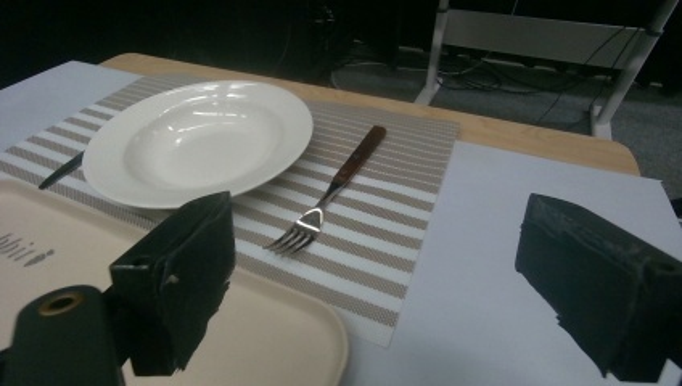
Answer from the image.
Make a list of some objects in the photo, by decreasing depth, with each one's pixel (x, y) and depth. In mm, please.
white plate: [172, 148], 367 mm
table knife: [74, 163], 360 mm
fork with wooden handle: [304, 230], 289 mm
striped placemat: [362, 264], 265 mm
beige tray: [264, 332], 226 mm

